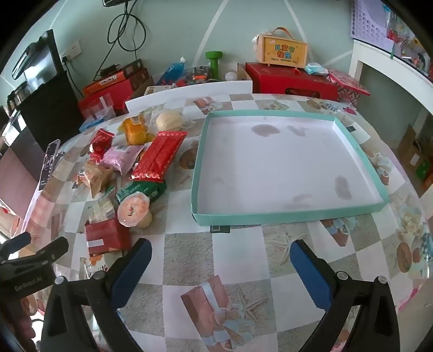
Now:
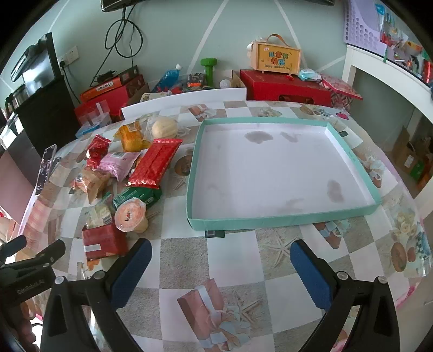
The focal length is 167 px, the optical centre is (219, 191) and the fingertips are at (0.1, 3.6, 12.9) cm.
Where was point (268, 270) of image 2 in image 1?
[274, 267]
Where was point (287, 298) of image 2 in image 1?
[291, 297]
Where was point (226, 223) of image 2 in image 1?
[232, 219]
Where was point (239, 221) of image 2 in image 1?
[246, 216]
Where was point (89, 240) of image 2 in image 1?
[91, 235]
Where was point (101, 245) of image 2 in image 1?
[104, 241]
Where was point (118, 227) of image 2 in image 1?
[121, 222]
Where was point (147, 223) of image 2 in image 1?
[150, 217]
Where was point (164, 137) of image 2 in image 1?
[169, 130]
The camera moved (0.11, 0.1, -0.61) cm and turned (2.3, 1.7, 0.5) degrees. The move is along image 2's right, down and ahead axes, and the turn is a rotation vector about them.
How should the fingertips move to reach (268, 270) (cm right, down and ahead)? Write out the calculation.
Match in image 1: (274, 267)
Lens distortion: too large to triangulate
Depth by eye ≈ 17.3 cm
Right of the camera ≈ 5.7 cm
Down from the camera ≈ 9.3 cm
Offset = (right, down, depth) - fingertips = (5.7, 9.3, 17.3) - (0.1, 3.6, 12.9) = (5.6, 5.7, 4.4) cm
If I closed now, would that point be between the fingertips? no
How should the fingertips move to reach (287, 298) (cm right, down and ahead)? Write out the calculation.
Match in image 1: (291, 297)
Lens distortion: too large to triangulate
Depth by eye ≈ 14.9 cm
Right of the camera ≈ 7.7 cm
Down from the camera ≈ 12.2 cm
Offset = (right, down, depth) - fingertips = (7.7, 12.2, 14.9) - (0.1, 3.6, 12.9) = (7.6, 8.6, 2.0) cm
If I closed now, would that point be between the fingertips? no
